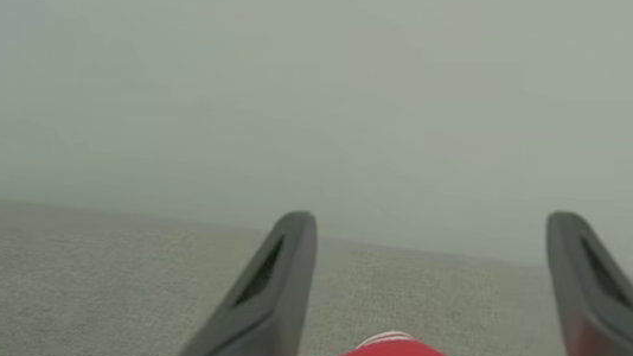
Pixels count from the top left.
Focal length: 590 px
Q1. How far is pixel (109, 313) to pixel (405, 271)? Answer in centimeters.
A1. 19.5 cm.

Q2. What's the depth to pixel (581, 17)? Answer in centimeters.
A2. 50.0 cm.

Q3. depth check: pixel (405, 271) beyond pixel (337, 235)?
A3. No.

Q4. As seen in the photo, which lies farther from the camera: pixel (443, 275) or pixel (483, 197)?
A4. Pixel (483, 197).

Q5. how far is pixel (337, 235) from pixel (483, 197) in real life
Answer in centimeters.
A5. 16.5 cm.

